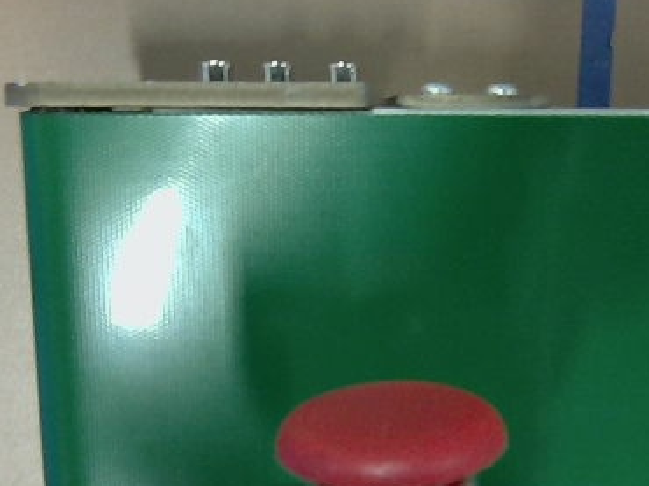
the red button at pixel (x=392, y=441) depth (cm):
14.7
camera range to the spot at (x=637, y=78) (cm):
24.2
the spot at (x=486, y=11) vs the spot at (x=611, y=260) nearer:
spot at (x=611, y=260)
the spot at (x=465, y=71) depth beyond the spot at (x=339, y=485) (cm):
10.0
straight-line distance the spot at (x=486, y=11) to the red button at pixel (x=392, y=441) (cm):
14.5
